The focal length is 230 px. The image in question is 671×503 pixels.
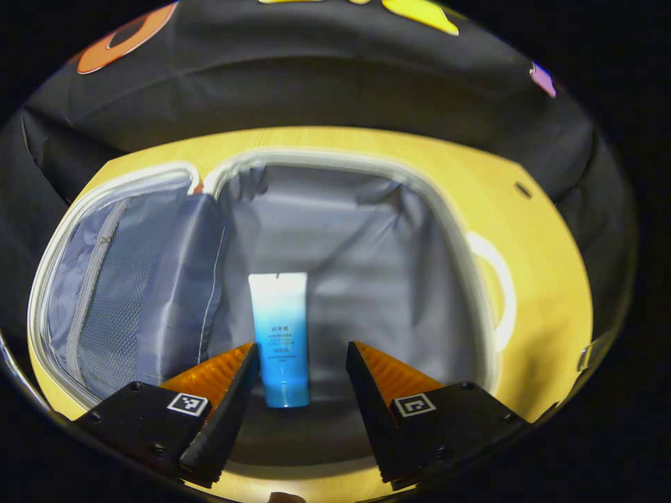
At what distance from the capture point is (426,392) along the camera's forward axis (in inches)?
2.73

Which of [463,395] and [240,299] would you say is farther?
[240,299]

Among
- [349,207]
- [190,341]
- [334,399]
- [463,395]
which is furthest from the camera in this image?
[349,207]

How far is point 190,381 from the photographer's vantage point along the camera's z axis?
7.2 centimetres

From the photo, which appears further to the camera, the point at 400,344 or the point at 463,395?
the point at 400,344

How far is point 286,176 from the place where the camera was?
207 mm

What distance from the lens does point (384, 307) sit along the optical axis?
0.205 m

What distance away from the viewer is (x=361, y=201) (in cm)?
23.5

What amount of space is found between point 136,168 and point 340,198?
41.5cm

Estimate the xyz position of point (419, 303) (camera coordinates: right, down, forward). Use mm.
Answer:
(83, 57, 201)

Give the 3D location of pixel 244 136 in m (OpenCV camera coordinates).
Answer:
(-0.152, -0.230, 0.314)

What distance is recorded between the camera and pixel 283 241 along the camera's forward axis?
0.213m

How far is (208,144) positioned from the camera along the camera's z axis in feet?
0.987

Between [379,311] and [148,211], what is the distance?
0.277 meters

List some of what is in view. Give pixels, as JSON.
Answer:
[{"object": "blue tube", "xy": [280, 335]}, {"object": "open suitcase", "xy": [465, 230]}]

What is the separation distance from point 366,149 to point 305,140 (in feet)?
0.330

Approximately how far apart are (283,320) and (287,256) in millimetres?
85

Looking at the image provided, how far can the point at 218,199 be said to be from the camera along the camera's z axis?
0.563 feet
